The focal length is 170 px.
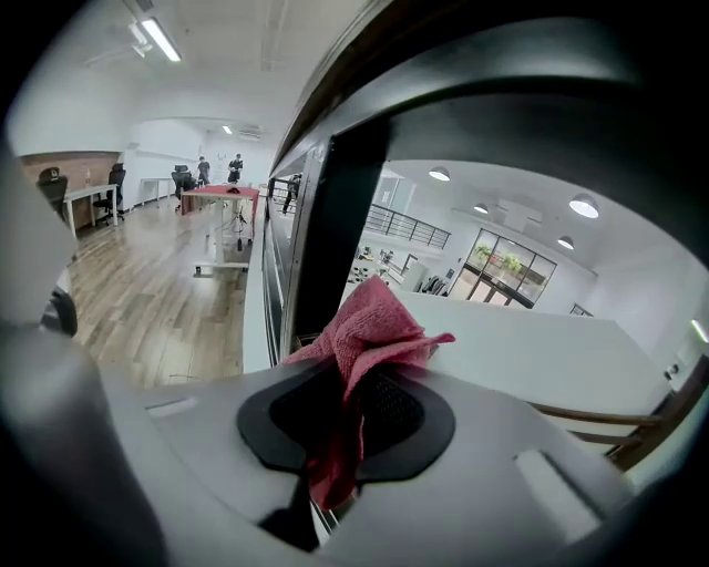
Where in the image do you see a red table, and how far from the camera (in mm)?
[222,195], 969 mm

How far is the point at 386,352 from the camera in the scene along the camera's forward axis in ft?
0.287

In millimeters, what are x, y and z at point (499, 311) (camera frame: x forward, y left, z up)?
(966, -1043, -252)

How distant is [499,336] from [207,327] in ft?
6.425

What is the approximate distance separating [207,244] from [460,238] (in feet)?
24.558

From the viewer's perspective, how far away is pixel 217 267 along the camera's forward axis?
1333 mm

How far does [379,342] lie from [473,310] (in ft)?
4.605

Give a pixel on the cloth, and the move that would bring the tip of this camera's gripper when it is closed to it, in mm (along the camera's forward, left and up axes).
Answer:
(363, 332), offset (-11, -13, 20)

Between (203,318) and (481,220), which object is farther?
(481,220)

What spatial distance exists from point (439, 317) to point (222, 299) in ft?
5.873

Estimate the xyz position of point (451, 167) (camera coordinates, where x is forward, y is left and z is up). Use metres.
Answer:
(3.705, -2.660, 2.996)

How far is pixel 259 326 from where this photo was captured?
0.861 m

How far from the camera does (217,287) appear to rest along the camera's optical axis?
1125 millimetres

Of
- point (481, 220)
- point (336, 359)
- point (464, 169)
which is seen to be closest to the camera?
point (336, 359)

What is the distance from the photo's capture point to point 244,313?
91.7 cm

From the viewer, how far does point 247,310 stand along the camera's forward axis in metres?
0.940

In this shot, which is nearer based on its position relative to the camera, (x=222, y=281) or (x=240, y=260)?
(x=222, y=281)

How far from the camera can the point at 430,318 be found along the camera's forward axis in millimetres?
1467

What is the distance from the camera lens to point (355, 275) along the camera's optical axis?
5213 mm

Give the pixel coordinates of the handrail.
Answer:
(366, 51)
